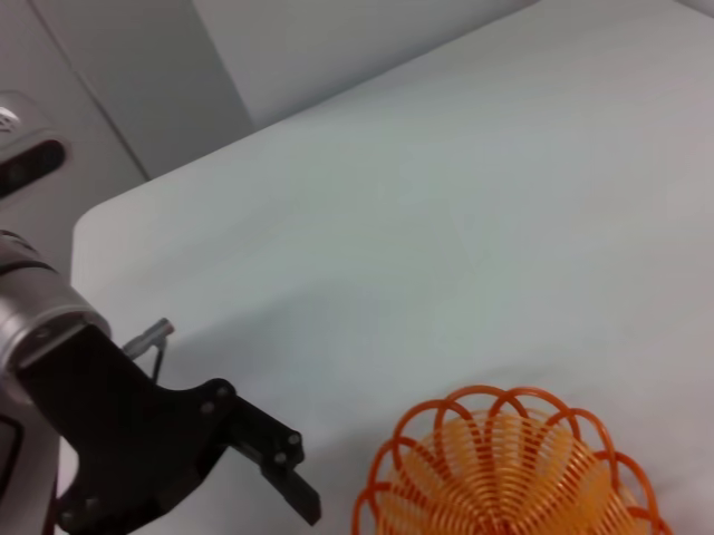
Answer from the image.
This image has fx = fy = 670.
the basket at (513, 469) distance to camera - 32.1 centimetres
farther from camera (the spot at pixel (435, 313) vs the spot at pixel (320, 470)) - The spot at pixel (435, 313)
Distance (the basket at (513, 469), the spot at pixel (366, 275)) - 19.6 centimetres
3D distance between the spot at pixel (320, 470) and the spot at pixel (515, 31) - 48.7 centimetres
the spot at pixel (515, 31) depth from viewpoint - 67.1 centimetres
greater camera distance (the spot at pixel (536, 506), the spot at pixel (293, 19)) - The spot at pixel (293, 19)
